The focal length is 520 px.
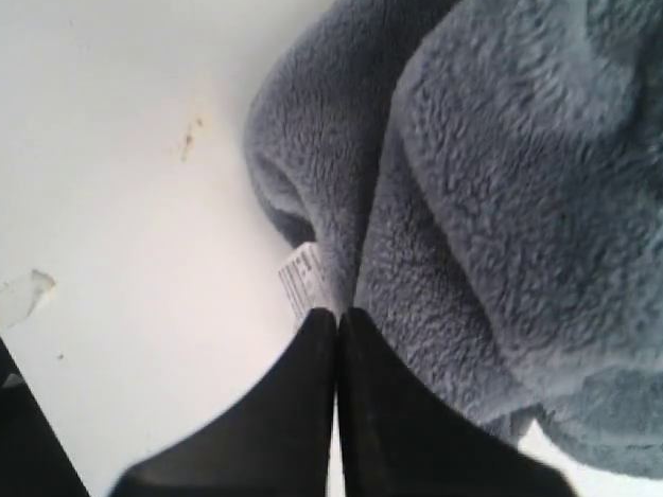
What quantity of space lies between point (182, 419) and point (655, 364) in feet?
0.67

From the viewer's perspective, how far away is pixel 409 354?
0.16 meters

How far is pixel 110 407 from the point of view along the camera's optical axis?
258 millimetres

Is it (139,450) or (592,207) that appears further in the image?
(139,450)

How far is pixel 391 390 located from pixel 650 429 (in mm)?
149

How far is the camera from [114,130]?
230 mm

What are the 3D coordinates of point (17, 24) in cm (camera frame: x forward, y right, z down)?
(23.0, -13.9, -9.9)

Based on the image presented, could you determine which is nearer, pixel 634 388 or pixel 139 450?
pixel 634 388

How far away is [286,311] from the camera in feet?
0.75

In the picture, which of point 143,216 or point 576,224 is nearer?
point 576,224

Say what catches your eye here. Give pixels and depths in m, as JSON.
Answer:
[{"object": "towel", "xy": [501, 185], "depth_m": 0.121}]

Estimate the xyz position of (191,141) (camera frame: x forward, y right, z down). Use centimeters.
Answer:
(22.4, -6.0, -4.6)

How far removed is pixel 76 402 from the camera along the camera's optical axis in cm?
26.1

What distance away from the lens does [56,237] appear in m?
0.25

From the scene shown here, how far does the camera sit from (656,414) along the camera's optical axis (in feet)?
0.60

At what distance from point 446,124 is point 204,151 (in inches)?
4.99

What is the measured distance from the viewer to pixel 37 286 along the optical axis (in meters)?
0.25

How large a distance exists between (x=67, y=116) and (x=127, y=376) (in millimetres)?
123
